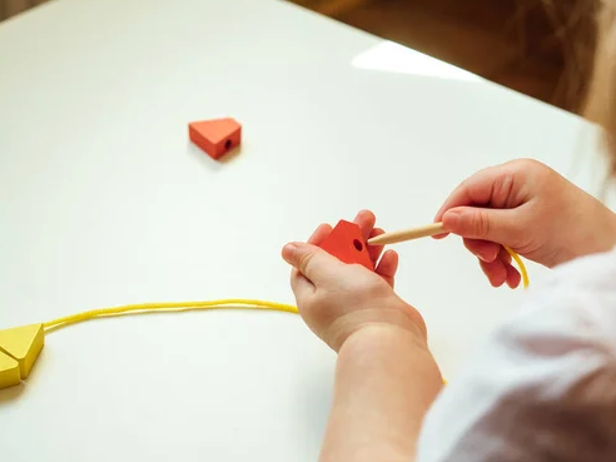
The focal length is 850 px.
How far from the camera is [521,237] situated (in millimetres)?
636

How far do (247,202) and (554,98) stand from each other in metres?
1.29

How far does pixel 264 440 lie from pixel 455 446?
0.59 ft

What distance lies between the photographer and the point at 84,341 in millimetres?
587

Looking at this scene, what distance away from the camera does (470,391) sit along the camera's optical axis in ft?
1.31

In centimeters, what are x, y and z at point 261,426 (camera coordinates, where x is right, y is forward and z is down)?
(-3, 55, 13)

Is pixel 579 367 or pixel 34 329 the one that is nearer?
pixel 579 367

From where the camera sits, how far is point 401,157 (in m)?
0.78

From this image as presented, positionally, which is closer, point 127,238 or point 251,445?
point 251,445

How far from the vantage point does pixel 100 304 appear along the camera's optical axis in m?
0.61

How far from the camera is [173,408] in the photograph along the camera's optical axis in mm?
550

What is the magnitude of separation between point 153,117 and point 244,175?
117 mm

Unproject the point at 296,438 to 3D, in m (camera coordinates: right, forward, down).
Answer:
(-0.01, 0.55, 0.13)

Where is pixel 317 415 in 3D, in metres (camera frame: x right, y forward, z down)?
(0.01, 0.56, 0.12)

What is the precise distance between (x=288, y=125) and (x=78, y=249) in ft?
0.81

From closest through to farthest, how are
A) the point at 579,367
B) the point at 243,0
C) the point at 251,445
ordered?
the point at 579,367, the point at 251,445, the point at 243,0

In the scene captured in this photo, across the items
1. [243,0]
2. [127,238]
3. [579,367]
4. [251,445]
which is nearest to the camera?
[579,367]

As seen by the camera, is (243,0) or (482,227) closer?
(482,227)

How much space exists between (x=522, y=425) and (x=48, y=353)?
1.10ft

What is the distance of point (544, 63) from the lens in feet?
6.56

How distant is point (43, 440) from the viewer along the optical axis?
20.6 inches

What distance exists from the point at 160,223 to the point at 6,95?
226 mm

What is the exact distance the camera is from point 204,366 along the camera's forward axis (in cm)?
58
